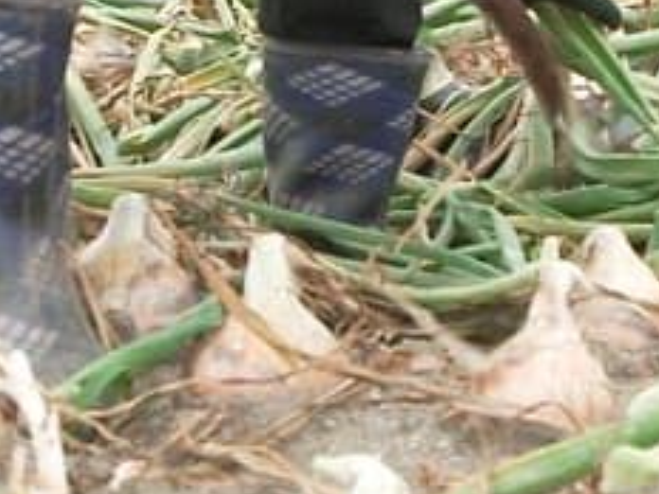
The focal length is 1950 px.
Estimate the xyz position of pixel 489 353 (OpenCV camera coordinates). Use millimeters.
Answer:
(112, 74, 1364)

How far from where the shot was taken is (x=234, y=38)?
2067mm

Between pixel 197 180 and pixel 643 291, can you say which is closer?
pixel 643 291

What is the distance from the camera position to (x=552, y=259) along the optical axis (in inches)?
53.0

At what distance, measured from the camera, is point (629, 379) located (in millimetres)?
1325

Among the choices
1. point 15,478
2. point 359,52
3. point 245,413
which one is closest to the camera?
point 15,478

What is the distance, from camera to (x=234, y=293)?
4.22 ft

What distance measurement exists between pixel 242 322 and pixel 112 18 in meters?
0.96

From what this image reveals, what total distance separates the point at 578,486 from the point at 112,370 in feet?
1.01

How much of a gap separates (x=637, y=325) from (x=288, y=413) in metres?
0.26

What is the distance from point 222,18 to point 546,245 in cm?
82

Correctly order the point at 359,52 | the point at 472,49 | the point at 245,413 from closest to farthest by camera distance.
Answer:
the point at 245,413
the point at 359,52
the point at 472,49

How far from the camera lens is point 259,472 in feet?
3.91

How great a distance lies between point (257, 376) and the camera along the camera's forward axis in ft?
4.22

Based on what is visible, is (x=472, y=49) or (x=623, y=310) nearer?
(x=623, y=310)

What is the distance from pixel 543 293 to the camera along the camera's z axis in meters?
1.25

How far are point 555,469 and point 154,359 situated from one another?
325 mm

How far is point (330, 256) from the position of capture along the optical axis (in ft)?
5.02

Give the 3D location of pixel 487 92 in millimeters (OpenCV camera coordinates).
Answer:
(149, -146, 1846)

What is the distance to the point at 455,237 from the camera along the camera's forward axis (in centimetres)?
160

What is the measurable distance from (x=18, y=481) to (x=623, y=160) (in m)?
0.78

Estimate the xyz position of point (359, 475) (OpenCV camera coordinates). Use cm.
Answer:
(2, 12, 103)

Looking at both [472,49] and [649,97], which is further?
[472,49]
